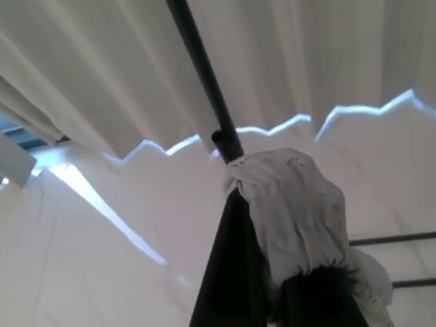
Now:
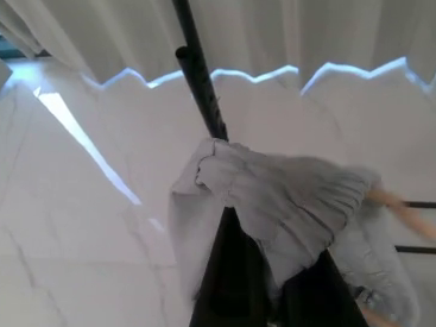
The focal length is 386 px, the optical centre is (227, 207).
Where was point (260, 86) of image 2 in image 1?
[275, 138]
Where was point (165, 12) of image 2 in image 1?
[177, 86]
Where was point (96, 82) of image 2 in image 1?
[117, 158]
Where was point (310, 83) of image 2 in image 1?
[323, 128]
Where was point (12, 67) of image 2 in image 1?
[36, 155]
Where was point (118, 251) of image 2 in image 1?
[161, 322]
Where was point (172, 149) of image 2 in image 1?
[199, 211]
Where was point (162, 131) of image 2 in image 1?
[186, 195]
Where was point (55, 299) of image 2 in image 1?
out of view
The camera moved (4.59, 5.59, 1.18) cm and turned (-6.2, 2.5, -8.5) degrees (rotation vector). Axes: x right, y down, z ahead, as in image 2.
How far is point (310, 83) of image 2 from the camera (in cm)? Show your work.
Same point in image 1: (323, 128)
Lens distortion: small
With the camera's turn undone = (323, 128) rotated by (6.2, -2.5, 8.5) degrees = (321, 99)
Disparity in y = 99 − 83 = 16 px
Pixels from centre = 99 − 207 = -108 px
Depth = (focal length × move down − pixels from centre × move ahead) / disparity = (386 × 5.59 − (-108) × 1.18) / 16 = (2157.74 − (-127.44)) / 16 = 2285.18 / 16 = 142.8 cm
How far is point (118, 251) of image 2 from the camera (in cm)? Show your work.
Same point in image 1: (161, 322)
Lens distortion: small
With the camera's turn undone = (161, 322) rotated by (6.2, -2.5, 8.5) degrees = (132, 267)
Disparity in y = 267 − 251 = 16 px
Pixels from centre = 267 − 207 = 60 px
Depth = (focal length × move down − pixels from centre × move ahead) / disparity = (386 × 5.59 − 60 × 1.18) / 16 = (2157.74 − 70.8) / 16 = 2086.94 / 16 = 130.4 cm
